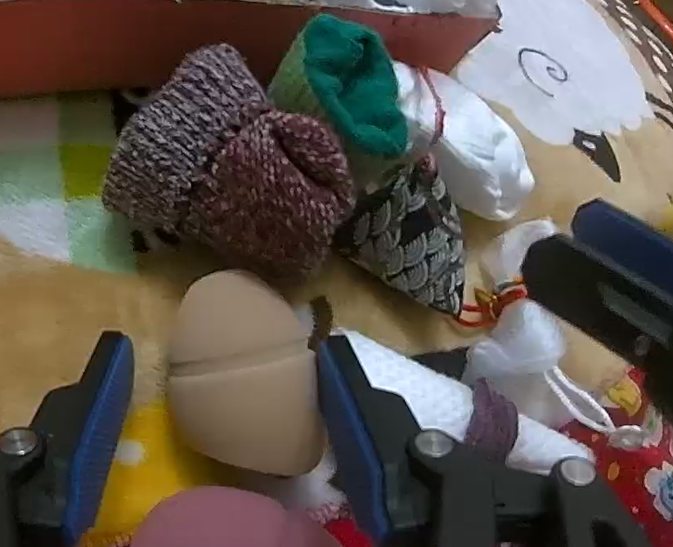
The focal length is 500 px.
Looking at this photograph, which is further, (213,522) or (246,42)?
(246,42)

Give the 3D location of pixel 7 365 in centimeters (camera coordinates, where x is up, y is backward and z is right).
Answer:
(-2.8, -11.3, -8.7)

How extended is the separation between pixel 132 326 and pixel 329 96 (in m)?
0.085

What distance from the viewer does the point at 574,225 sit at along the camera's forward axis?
0.167 meters

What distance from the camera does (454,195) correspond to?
0.191m

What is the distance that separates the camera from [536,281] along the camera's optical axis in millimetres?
124

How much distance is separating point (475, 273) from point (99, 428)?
155mm

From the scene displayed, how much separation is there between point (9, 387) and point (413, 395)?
0.370 feet

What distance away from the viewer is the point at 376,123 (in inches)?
5.43

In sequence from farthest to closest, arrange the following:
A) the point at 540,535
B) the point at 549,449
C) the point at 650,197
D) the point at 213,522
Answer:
the point at 650,197 > the point at 549,449 > the point at 213,522 > the point at 540,535

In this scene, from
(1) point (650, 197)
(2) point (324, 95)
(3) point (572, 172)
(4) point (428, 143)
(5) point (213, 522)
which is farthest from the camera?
(1) point (650, 197)

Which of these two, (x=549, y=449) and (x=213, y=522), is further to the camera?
(x=549, y=449)

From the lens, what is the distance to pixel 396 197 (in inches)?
6.15

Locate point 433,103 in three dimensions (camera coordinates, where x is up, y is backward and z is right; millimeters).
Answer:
(60, -173, 37)

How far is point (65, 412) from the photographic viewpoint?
8.2 centimetres

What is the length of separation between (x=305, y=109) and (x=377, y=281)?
0.229 feet

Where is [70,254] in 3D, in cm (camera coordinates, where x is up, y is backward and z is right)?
(0.5, -13.5, -7.9)

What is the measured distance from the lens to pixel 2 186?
0.127m

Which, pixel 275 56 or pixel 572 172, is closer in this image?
pixel 275 56

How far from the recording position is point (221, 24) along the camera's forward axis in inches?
5.47

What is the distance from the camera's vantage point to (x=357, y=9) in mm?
154

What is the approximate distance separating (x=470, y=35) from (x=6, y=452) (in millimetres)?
220
